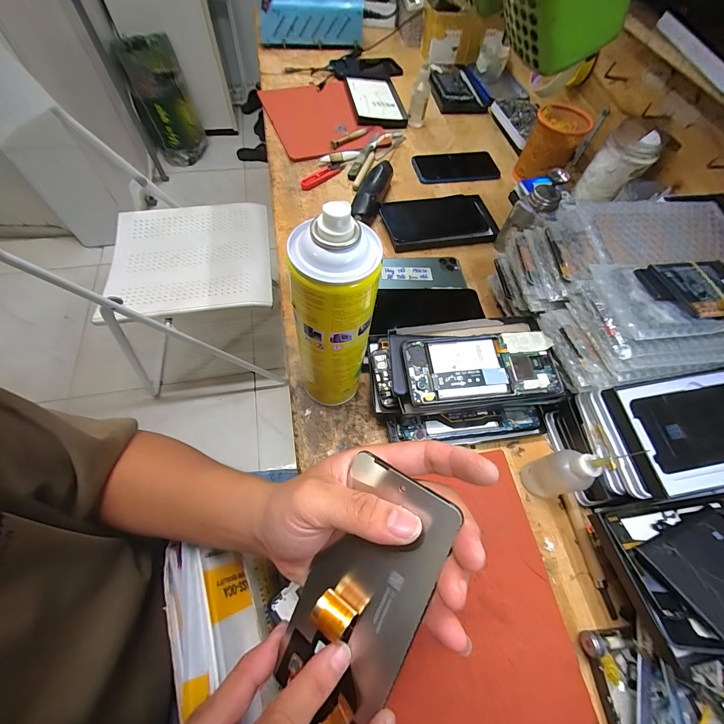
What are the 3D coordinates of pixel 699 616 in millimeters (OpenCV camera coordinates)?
(241, 181, 234)

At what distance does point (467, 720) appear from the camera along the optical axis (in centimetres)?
25.3

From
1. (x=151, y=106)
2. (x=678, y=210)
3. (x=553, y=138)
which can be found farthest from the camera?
(x=151, y=106)

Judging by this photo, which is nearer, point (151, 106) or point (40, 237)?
point (40, 237)

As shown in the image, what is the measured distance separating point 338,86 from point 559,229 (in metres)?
0.611

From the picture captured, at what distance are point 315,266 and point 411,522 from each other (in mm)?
160

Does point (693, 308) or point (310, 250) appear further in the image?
point (693, 308)

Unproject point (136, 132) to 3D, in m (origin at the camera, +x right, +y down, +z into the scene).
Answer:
(-1.026, -1.043, 1.495)

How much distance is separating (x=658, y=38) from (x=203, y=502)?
0.721 metres

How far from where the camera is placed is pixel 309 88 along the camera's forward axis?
692mm

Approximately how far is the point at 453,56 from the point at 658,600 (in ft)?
3.200

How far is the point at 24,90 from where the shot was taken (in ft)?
2.109

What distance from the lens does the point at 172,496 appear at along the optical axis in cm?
27.6

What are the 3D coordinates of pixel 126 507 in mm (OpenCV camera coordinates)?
(-205, 127, 285)

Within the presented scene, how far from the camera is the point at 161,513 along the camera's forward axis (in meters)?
0.279

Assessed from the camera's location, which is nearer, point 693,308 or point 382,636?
point 382,636

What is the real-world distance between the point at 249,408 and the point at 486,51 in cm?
112.3

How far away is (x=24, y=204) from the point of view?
114.7 cm

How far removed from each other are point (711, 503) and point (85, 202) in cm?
168.5

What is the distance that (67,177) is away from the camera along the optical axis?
1.069m

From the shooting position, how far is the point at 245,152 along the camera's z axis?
1573 mm

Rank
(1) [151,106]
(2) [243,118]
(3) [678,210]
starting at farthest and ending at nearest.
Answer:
(2) [243,118]
(1) [151,106]
(3) [678,210]

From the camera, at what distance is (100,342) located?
117.5cm
